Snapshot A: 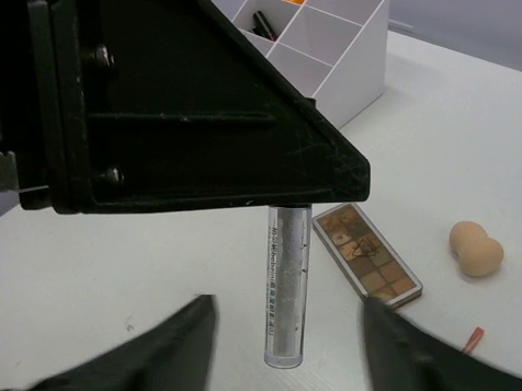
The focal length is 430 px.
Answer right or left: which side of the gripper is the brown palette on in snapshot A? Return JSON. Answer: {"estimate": "right"}
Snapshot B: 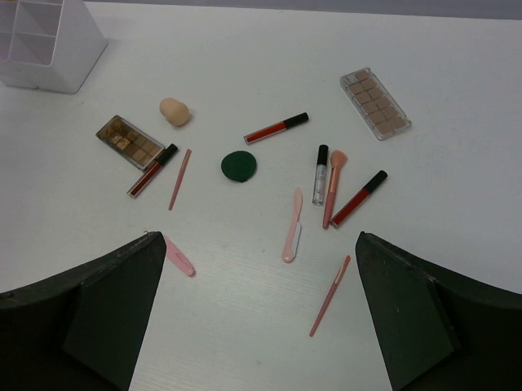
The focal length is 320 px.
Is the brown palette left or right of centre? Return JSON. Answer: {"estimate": "left"}
